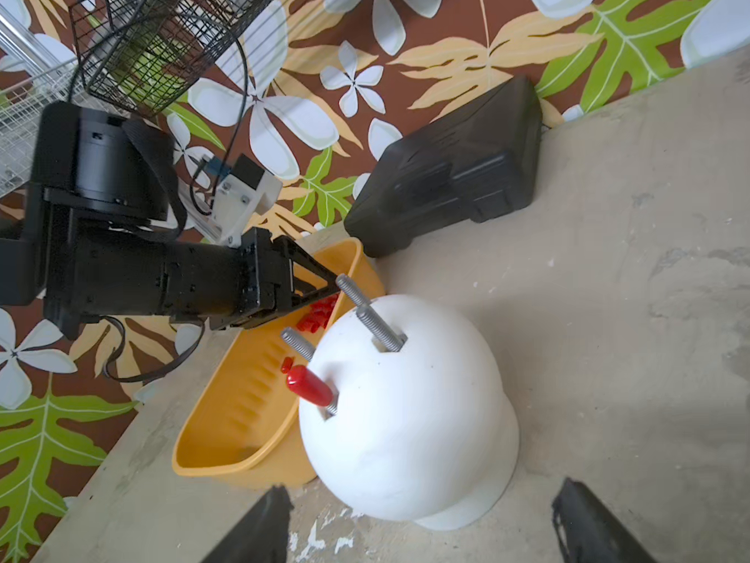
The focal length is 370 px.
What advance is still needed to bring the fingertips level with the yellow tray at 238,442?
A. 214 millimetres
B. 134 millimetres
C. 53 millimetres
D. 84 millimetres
A
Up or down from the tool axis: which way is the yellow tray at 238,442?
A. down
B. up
A
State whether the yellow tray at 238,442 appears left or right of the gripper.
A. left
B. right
A
